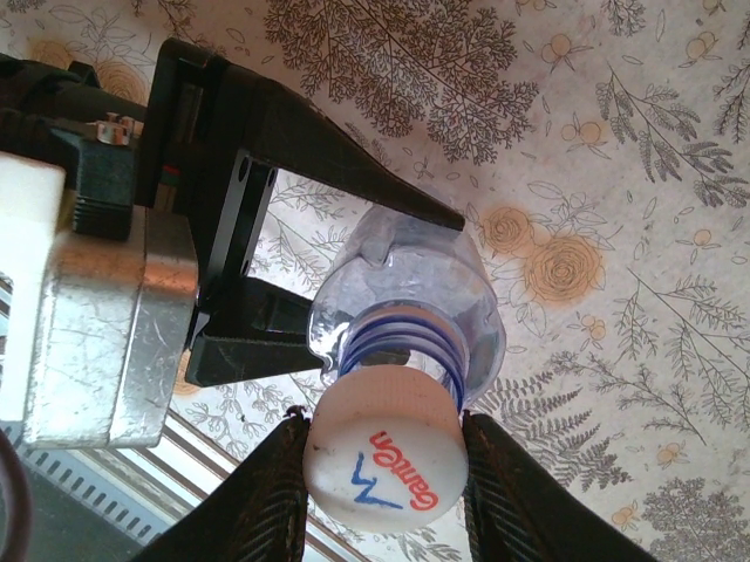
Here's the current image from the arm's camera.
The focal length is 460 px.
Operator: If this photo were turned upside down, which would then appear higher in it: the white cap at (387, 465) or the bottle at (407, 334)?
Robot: the white cap
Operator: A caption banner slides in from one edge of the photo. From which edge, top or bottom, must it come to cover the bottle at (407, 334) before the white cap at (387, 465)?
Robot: top
